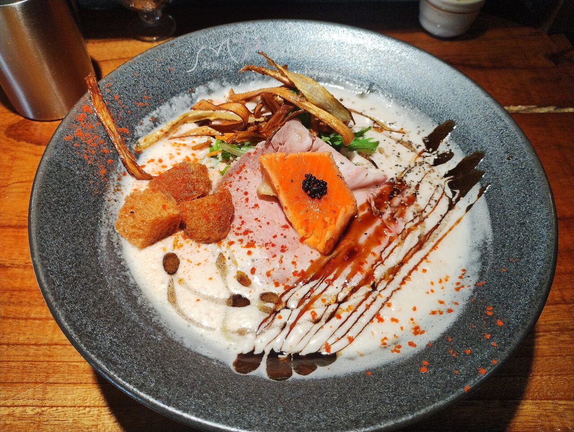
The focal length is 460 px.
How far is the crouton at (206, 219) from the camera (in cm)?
22.7
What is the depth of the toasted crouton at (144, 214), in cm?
22.5
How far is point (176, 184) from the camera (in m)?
0.23
